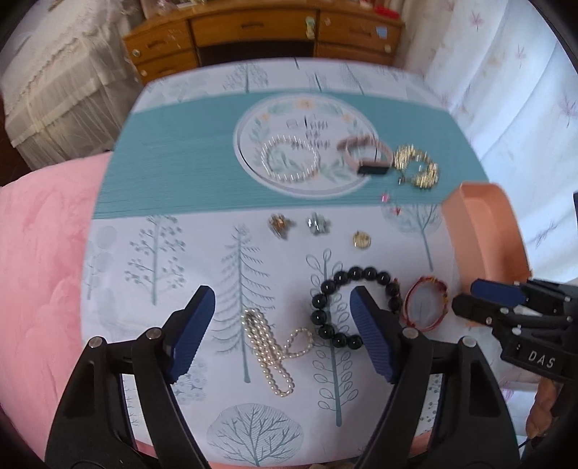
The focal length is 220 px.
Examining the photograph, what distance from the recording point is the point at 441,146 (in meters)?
0.294

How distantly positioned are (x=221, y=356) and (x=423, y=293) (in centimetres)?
22.9

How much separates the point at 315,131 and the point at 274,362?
0.948ft

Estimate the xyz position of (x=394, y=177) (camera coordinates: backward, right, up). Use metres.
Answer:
(-0.264, 0.149, 0.067)

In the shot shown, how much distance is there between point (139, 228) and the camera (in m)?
0.235

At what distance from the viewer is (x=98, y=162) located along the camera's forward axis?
441 mm

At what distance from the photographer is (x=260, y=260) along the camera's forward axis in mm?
223

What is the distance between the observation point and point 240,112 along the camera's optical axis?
1.006ft

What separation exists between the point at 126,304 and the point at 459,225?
16.18 inches

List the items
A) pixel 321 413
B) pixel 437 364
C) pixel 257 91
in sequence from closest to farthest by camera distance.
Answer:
pixel 437 364, pixel 321 413, pixel 257 91

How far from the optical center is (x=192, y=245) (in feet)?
0.747

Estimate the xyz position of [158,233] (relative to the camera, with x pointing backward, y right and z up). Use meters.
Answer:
(-0.232, -0.147, -0.008)

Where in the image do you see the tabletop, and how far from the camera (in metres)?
(119, 260), 0.219 metres

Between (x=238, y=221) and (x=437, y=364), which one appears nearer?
(x=437, y=364)

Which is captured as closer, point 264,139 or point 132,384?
point 132,384

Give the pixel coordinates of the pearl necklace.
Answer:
(269, 354)

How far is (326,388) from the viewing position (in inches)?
6.82

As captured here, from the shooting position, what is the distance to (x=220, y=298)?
8.18 inches

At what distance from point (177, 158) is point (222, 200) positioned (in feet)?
0.337
